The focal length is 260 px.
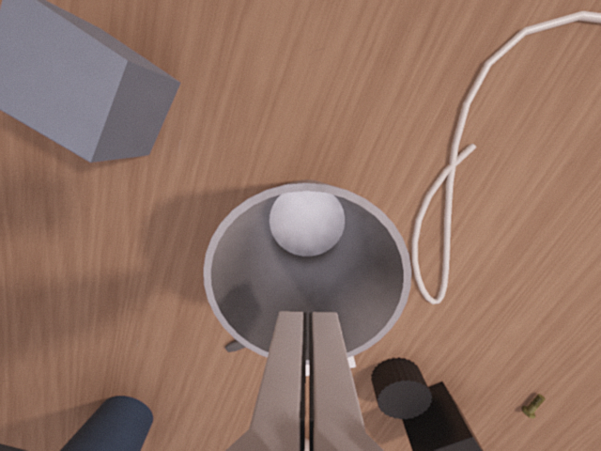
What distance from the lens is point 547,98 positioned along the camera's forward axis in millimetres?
164

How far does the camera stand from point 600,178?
179mm

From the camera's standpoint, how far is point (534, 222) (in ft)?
0.626

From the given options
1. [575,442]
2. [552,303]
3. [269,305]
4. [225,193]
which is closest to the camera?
[269,305]

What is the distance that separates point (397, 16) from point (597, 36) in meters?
0.119

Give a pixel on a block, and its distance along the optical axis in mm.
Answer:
(79, 83), 120 mm

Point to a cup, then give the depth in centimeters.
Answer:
(307, 265), 19.0 centimeters

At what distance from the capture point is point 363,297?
138mm

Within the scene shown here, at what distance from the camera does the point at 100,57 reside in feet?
0.381

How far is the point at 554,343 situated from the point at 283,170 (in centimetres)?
27.8

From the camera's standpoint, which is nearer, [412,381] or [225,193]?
[225,193]

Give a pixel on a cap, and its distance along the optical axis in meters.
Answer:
(400, 388), 0.217 meters

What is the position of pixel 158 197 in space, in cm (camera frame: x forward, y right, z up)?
(19.3, -10.6, 2.1)

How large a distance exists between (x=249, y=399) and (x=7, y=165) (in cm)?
28.1

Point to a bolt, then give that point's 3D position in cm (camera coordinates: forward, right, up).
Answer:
(532,406), at (24.3, 21.9, -17.0)

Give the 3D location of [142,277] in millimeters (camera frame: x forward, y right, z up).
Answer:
(216, -132, -43)

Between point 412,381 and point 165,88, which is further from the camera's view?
point 412,381

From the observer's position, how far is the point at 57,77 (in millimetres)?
119

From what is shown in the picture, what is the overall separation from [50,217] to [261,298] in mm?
186

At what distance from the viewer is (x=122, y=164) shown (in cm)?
18.5

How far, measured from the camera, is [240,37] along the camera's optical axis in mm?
158
